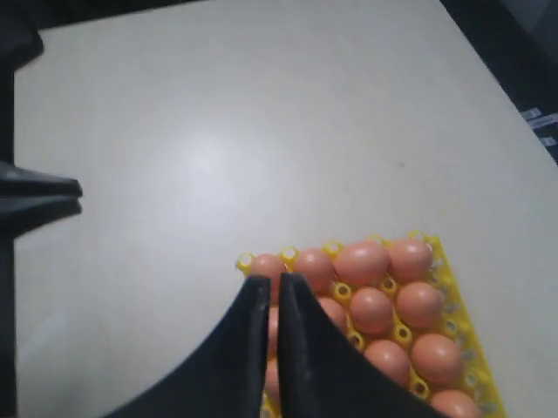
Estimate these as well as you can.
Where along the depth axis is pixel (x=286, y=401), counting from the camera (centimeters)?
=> 9.7 cm
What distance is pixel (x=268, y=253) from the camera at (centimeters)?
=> 48.6 cm
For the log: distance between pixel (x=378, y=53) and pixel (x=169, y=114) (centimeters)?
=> 34.2 cm
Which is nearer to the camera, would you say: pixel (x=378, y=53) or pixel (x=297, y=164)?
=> Pixel (x=297, y=164)
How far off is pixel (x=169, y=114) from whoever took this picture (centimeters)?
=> 63.8 cm
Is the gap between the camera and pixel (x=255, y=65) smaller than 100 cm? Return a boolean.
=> True
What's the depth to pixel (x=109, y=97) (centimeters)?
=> 65.8 cm
